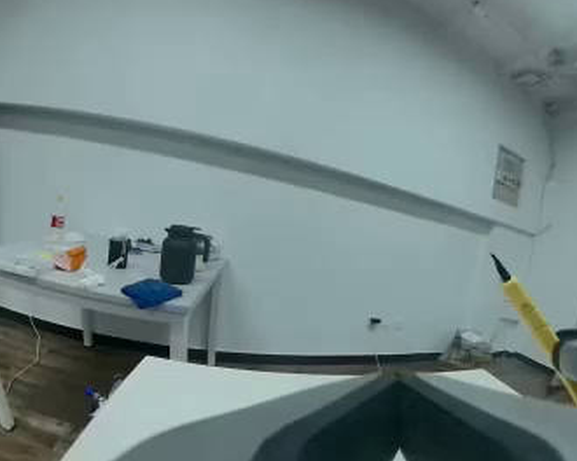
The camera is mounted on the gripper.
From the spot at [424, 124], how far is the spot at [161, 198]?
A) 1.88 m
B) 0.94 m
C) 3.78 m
A
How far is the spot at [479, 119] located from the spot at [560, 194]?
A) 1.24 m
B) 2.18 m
A
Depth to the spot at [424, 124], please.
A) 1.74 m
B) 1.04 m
A
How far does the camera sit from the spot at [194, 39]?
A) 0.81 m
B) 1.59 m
B
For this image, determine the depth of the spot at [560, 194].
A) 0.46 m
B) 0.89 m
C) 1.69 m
C
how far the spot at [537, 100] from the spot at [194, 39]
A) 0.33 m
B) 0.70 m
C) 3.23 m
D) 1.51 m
C
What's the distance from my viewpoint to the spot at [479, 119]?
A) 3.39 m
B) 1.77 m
B
